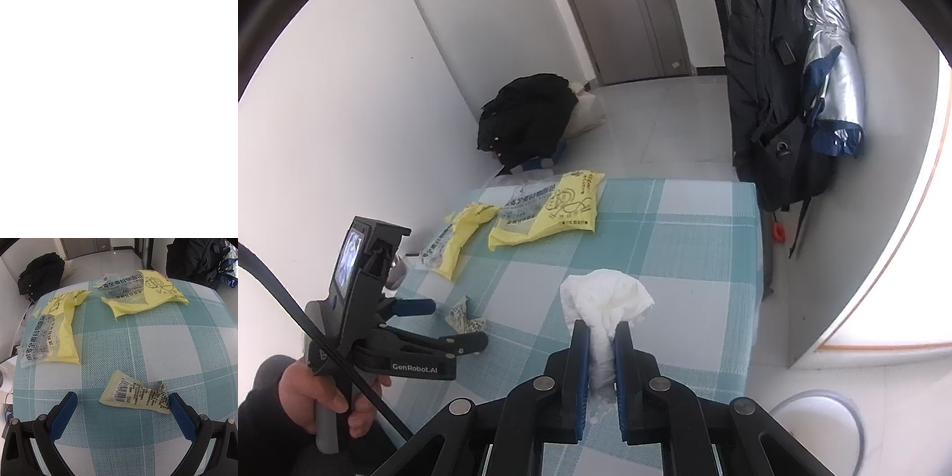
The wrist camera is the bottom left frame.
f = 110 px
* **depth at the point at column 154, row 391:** 4.0 inches
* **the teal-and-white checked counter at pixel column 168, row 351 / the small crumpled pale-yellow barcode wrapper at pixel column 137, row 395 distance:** 2.5 inches
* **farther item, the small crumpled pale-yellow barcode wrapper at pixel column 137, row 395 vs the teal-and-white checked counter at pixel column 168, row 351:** the teal-and-white checked counter
